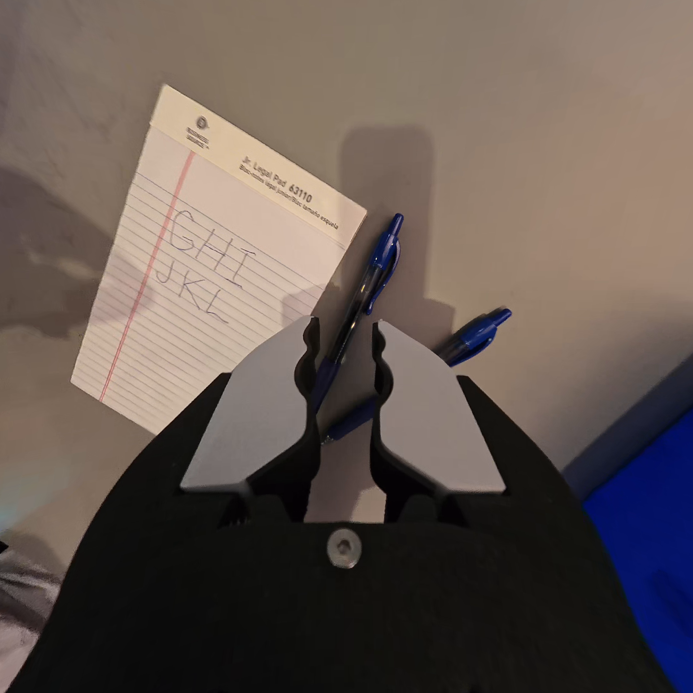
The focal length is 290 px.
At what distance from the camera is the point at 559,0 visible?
12.7 centimetres

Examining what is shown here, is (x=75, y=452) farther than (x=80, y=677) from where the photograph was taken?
Yes

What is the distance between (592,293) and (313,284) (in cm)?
15.1

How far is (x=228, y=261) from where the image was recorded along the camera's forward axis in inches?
6.90

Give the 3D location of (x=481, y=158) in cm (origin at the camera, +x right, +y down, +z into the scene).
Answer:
(6.8, -9.5, 14.6)

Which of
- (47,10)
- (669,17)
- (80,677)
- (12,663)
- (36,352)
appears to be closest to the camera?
(80,677)

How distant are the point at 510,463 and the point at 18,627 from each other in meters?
0.51

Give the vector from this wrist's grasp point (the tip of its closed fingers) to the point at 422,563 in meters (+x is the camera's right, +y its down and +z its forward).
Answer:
(0.013, 0.045, -0.096)

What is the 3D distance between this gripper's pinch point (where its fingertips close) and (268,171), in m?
0.10

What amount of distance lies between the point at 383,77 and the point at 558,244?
0.12 m

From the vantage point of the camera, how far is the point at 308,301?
17.5cm

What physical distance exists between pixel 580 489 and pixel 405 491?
0.595ft

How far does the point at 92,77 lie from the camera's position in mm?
161

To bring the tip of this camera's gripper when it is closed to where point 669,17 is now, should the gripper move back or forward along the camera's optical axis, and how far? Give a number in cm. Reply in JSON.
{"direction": "back", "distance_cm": 1.9}

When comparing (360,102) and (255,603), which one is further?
(360,102)

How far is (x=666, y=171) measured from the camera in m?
0.14

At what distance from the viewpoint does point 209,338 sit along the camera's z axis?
189mm

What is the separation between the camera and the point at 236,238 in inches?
6.74

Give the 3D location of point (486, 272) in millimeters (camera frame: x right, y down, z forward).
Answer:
(77, -40, 159)

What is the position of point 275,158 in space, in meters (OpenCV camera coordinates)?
(-0.038, -0.102, 0.158)

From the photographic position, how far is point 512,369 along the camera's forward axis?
169mm

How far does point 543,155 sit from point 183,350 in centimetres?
23.3

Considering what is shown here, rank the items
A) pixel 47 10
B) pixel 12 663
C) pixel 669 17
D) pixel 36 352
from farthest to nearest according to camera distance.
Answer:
1. pixel 12 663
2. pixel 36 352
3. pixel 47 10
4. pixel 669 17

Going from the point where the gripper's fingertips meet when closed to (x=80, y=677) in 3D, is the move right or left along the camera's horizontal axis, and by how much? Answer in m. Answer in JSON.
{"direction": "left", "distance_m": 0.032}

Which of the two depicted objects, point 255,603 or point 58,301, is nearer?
point 255,603

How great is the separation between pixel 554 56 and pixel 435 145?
60 mm

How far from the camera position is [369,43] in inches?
5.53
